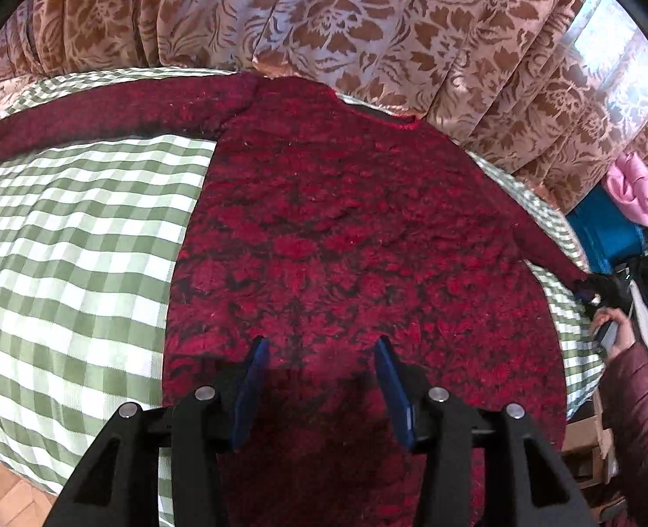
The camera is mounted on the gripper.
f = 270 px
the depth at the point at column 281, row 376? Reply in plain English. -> Maybe 0.121m.
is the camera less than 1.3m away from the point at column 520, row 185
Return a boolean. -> True
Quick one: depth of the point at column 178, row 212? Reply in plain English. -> About 0.169m from the camera.
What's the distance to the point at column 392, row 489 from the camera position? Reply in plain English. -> I'd say 0.108m.
